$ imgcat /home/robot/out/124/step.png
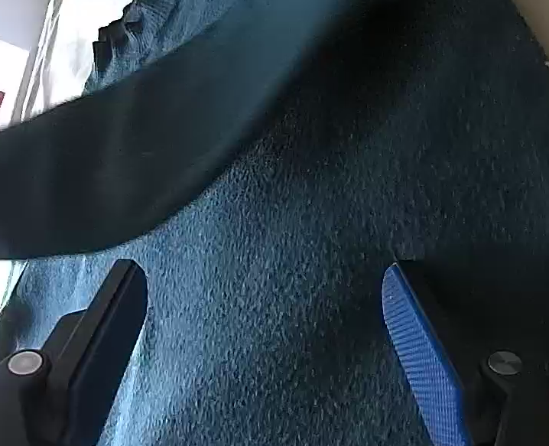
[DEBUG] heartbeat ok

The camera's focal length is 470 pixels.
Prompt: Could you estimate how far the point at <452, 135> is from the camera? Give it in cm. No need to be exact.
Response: approx. 13 centimeters

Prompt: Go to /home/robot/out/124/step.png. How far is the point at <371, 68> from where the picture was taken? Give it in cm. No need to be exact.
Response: approx. 15 centimeters

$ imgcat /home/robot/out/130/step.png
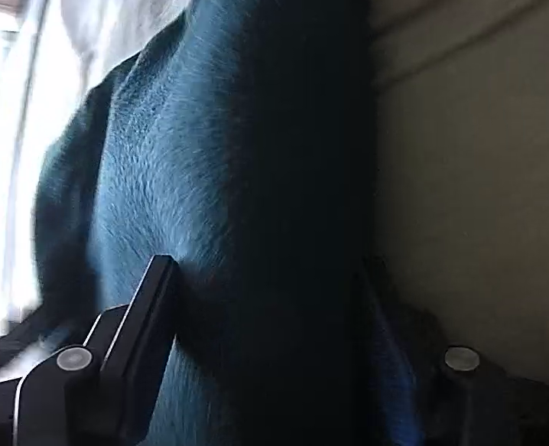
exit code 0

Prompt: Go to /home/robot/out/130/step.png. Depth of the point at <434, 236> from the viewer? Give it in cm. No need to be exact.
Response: approx. 11 centimeters

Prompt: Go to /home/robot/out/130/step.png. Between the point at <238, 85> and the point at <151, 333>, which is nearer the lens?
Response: the point at <151, 333>

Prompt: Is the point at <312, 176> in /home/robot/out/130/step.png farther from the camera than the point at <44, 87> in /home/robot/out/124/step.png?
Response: no

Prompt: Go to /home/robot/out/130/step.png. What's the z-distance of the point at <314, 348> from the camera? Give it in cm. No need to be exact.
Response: approx. 11 centimeters

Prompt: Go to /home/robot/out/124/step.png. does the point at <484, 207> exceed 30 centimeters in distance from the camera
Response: no

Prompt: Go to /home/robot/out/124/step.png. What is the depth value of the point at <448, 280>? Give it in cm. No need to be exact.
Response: approx. 12 centimeters

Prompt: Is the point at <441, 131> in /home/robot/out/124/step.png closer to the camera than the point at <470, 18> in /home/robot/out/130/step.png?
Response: no

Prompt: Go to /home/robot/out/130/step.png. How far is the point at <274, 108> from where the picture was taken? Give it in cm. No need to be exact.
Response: approx. 11 centimeters

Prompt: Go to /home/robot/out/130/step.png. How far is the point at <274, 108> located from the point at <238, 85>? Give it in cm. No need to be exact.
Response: approx. 1 centimeter

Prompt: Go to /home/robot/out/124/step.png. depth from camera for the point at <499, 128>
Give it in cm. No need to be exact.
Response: approx. 12 centimeters

